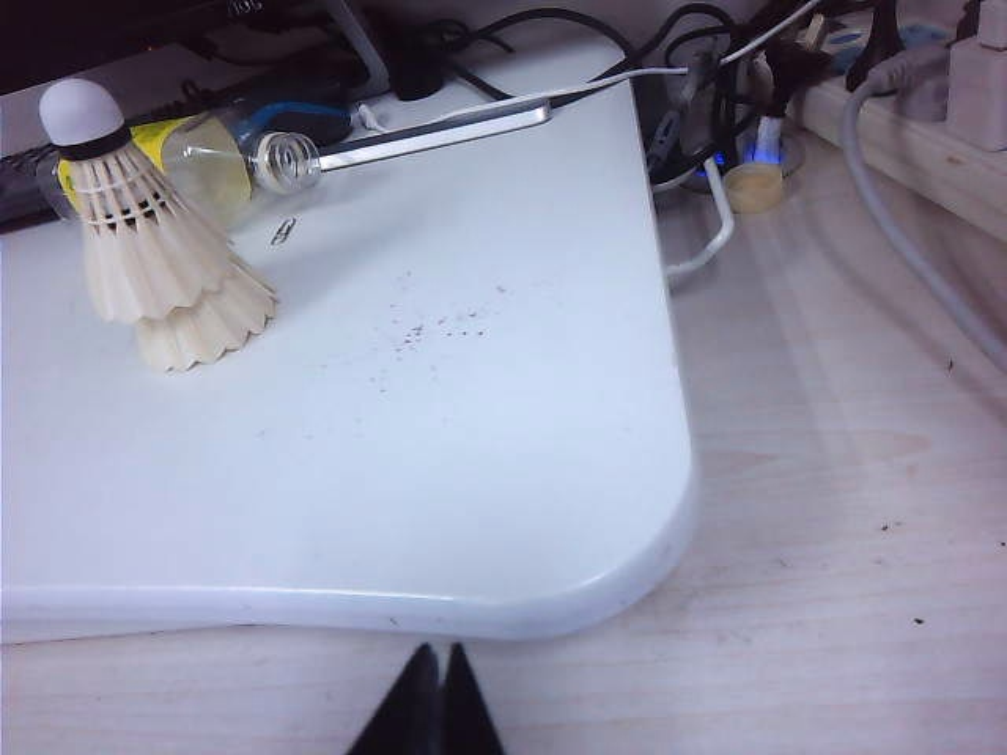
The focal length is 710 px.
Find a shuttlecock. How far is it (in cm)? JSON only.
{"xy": [162, 271], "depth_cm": 28.2}
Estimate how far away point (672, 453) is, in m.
0.199
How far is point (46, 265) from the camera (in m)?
0.451
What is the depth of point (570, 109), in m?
0.421
